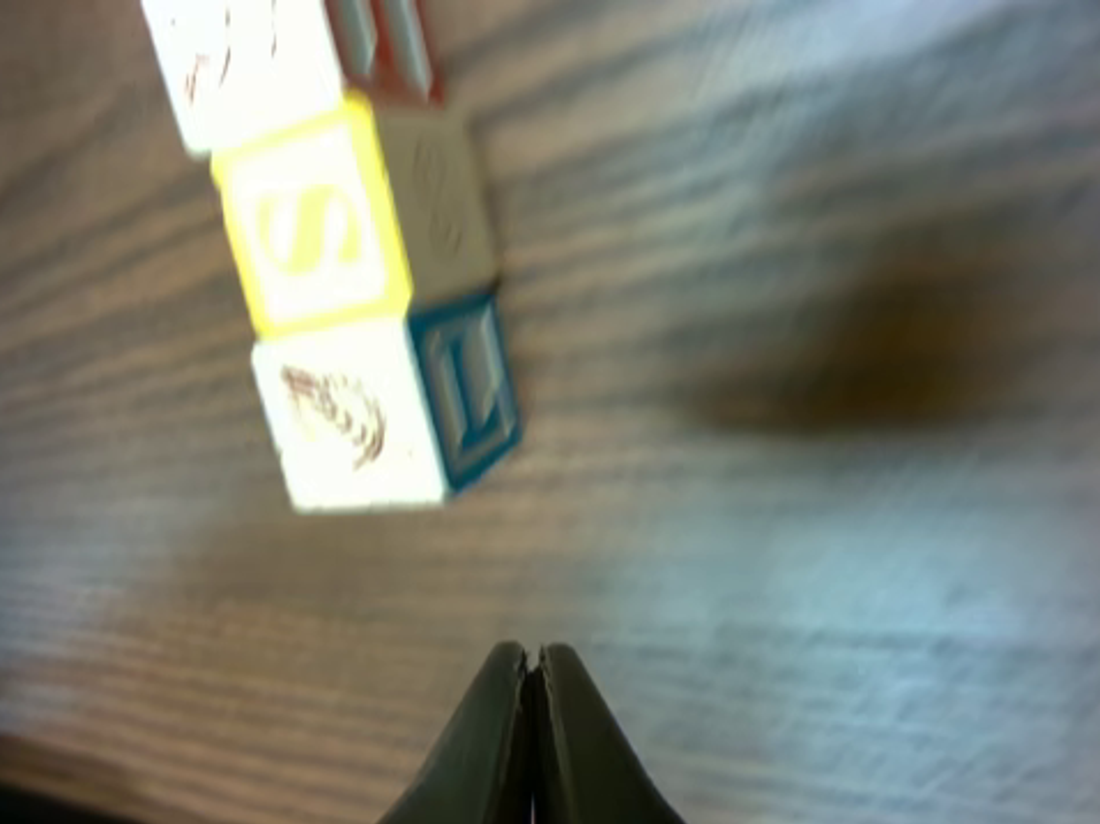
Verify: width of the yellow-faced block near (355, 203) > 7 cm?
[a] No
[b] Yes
a
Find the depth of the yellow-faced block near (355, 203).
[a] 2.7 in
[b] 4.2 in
b
